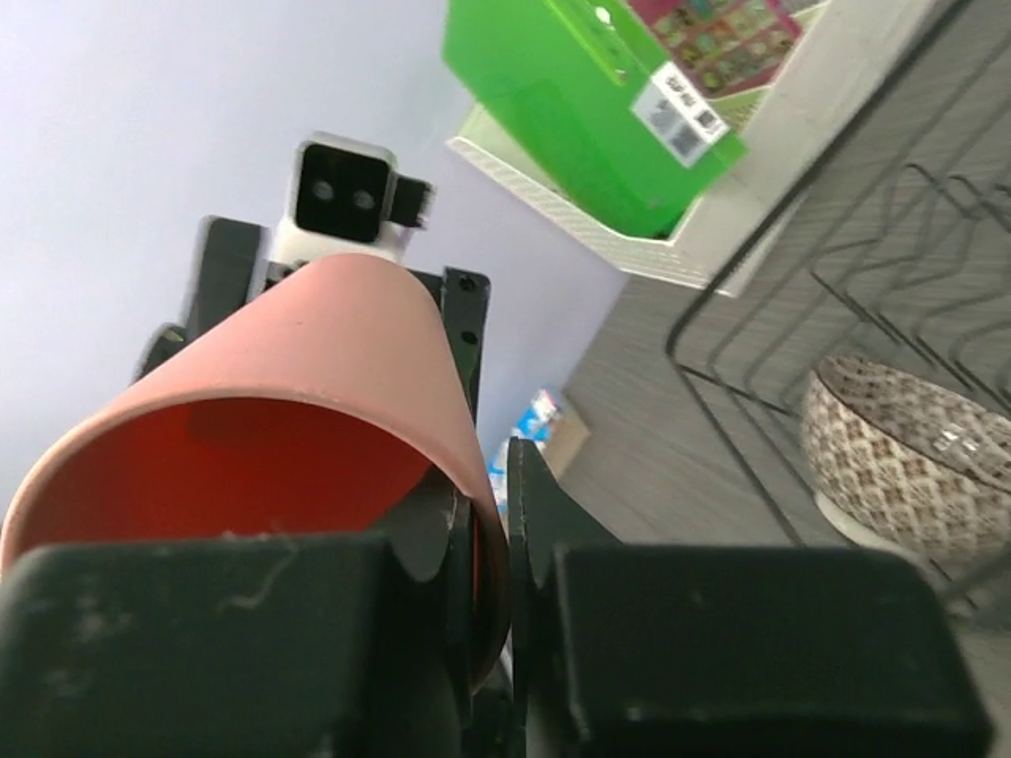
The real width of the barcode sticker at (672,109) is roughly 47mm.
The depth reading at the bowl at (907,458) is 228mm.
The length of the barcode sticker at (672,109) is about 69mm.
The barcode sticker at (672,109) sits 485mm from the camera.
